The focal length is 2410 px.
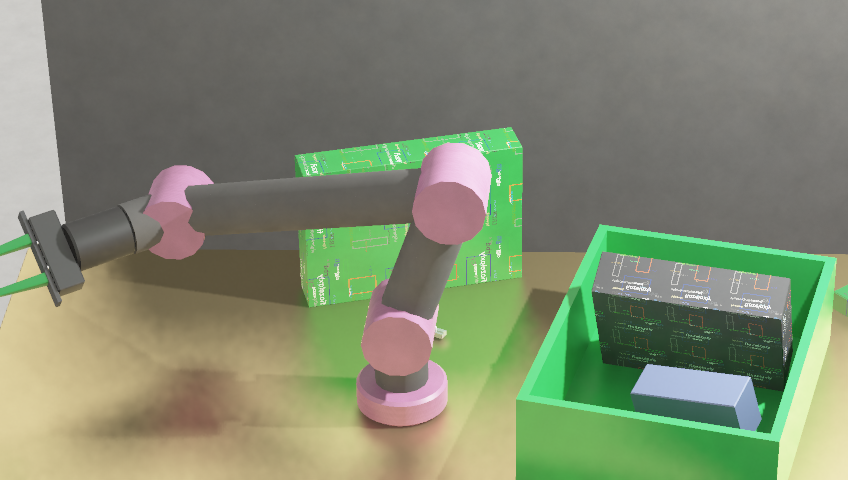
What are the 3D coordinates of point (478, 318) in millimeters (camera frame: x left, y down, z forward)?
(-70, 101, 3084)

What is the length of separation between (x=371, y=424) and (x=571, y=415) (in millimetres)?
293

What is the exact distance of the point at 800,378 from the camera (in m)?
2.76

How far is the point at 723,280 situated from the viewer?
9.294ft

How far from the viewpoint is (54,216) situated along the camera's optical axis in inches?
116.06

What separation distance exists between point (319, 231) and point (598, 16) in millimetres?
565

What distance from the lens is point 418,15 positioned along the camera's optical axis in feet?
11.04

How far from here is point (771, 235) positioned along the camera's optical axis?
3.52 meters

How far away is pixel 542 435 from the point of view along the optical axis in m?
2.73

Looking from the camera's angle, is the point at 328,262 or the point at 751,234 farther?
the point at 751,234

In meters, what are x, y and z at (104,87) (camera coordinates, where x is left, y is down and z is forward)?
(0.458, -0.218, 3.445)

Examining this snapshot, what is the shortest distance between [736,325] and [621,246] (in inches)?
10.13

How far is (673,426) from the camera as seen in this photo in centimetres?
267.3

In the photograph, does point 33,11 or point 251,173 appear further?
point 33,11

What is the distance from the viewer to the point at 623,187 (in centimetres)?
349.4

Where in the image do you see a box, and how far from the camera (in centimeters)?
[693,318], 284.1 centimeters

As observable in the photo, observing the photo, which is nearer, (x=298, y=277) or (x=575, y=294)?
(x=575, y=294)

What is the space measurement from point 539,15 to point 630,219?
0.36 m
